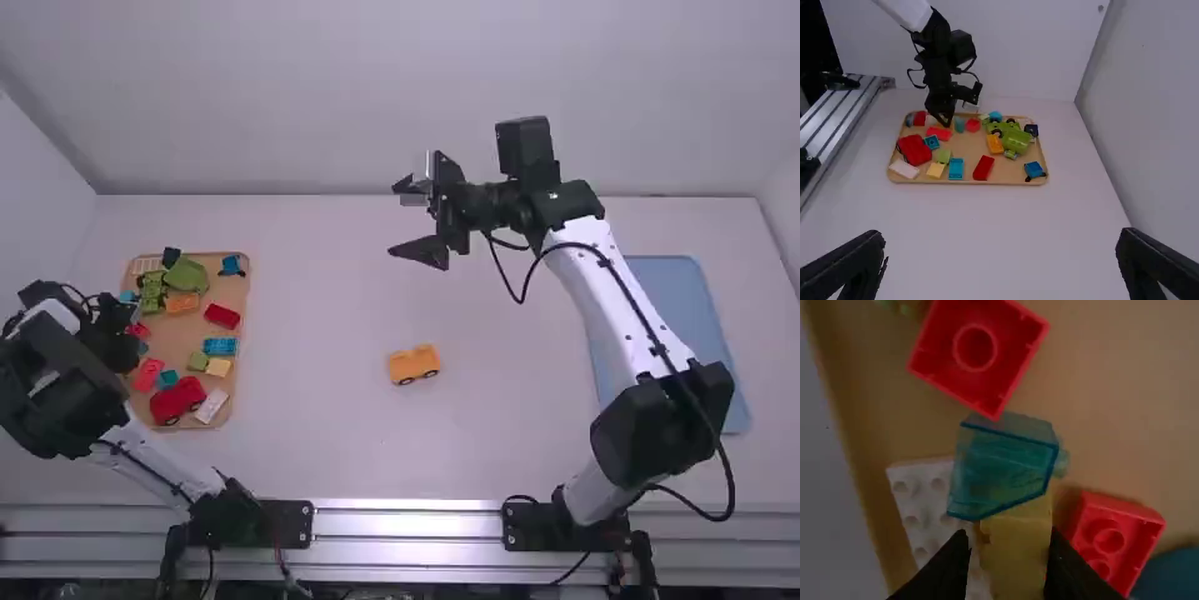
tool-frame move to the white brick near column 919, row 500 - 40 millimetres to the left, then 4 millimetres up, then 20 millimetres forward
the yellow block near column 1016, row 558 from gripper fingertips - 14 millimetres
